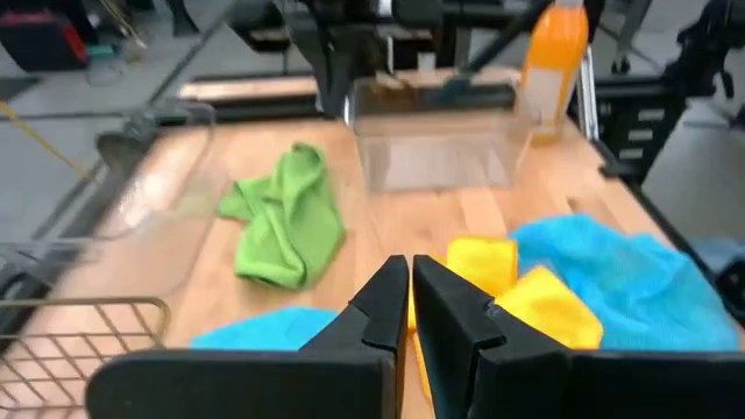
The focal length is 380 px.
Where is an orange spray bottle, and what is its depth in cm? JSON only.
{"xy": [557, 48], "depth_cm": 50.9}
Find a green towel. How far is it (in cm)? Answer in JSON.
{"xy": [293, 236], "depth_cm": 43.0}
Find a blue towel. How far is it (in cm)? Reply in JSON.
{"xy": [637, 281], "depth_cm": 36.5}
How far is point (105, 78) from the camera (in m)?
3.17
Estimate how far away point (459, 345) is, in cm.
6.8
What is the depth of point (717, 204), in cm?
166.7
